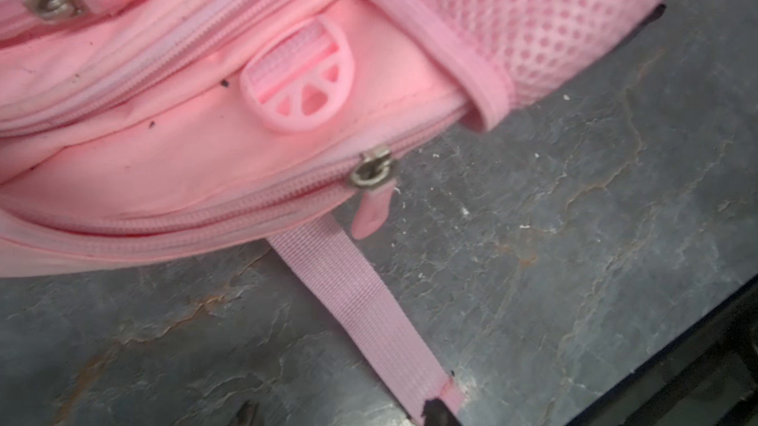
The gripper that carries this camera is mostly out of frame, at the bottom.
The lateral shift required before the jaws line up with the loose pink strap at 357,303 is 0.3 inches right.
The arm's lateral step to align the jaws with the metal zipper slider at 370,172 is 0.3 inches right.
The gripper's remaining advance to be level with the metal zipper slider at 370,172 is 0.6 inches.
Along where the gripper points, the separation between its tips and the loose pink strap at 357,303 is 2.5 inches.
